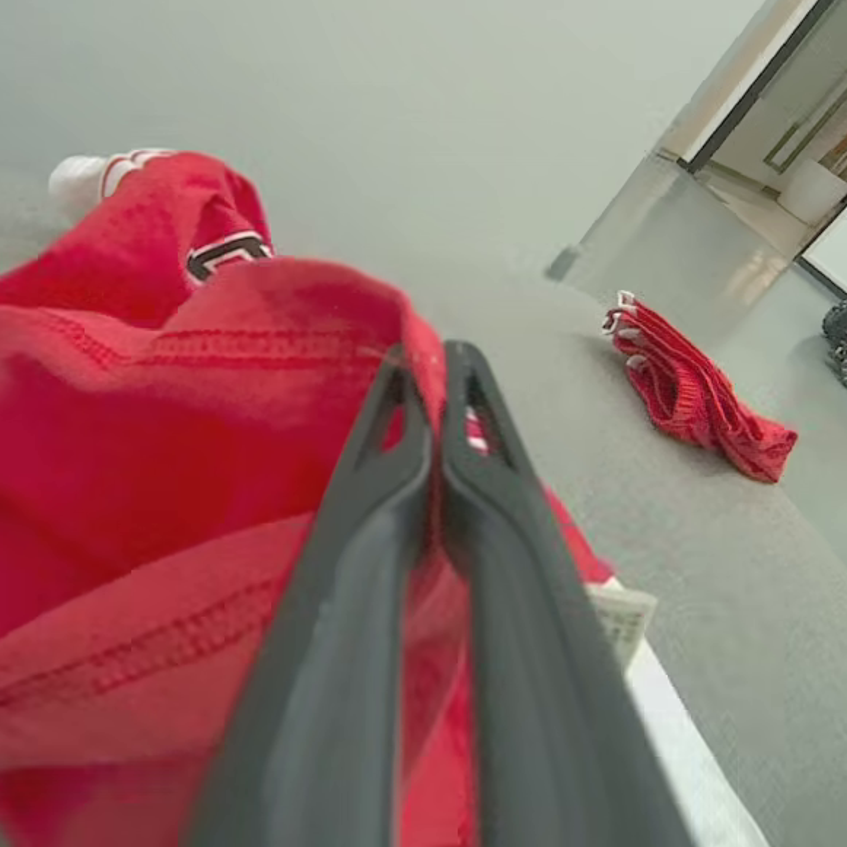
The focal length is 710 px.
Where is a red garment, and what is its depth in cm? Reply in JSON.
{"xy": [699, 411], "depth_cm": 52.4}
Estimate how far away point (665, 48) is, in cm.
103.6
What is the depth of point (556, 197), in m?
1.152
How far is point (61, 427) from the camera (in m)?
0.183
